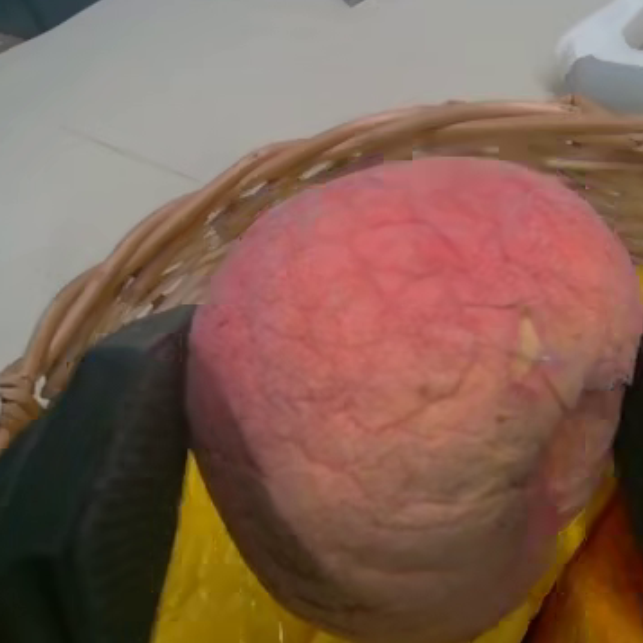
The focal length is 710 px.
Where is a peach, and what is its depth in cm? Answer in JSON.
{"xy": [416, 334], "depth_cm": 7.1}
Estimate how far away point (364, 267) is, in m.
0.077
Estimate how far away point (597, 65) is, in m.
0.316
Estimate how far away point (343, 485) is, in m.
0.069
